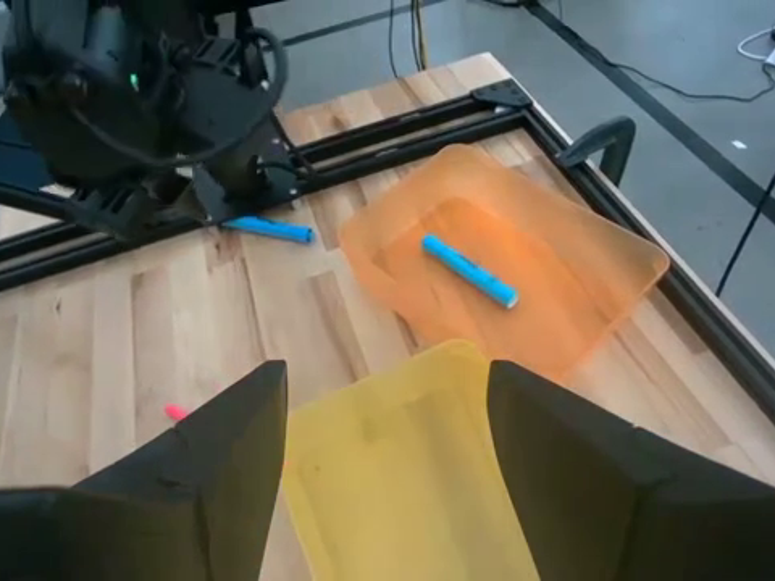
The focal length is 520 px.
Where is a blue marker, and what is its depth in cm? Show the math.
Location: (467, 268)
Edge pixels: (424, 240), (516, 302)
Size in the image = √((516 − 424)² + (302 − 240)²) = 111 px
Real size ≈ 11.9 cm
Distance = focal length × real size / size in the image = 520 × 11.9 / 111 = 55.7 cm
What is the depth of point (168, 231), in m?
0.649
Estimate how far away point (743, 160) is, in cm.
168.1
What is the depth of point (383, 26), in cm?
254.9
